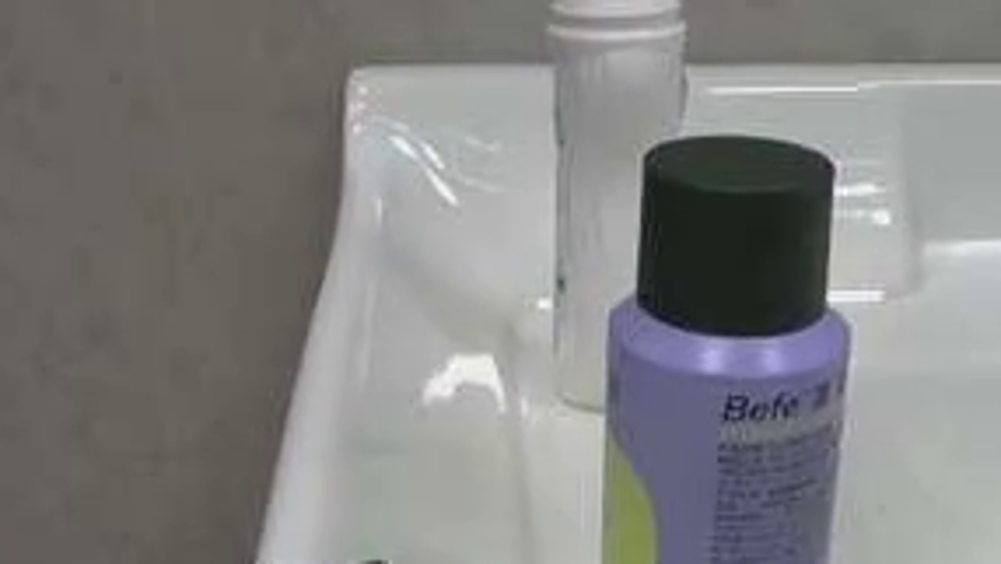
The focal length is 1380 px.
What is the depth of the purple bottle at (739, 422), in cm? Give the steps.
Physical size: about 4.2 cm
Opposite edges: (608, 419), (842, 426)
Size in pixels = sqrt((842 - 608)^2 + (426 - 419)^2) = 234 px
Distance = focal length * physical size / size in pixels = 1380 * 4.2 / 234 = 24.8 cm
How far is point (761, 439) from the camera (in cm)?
24.1
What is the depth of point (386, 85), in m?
0.522
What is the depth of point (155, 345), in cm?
56.7
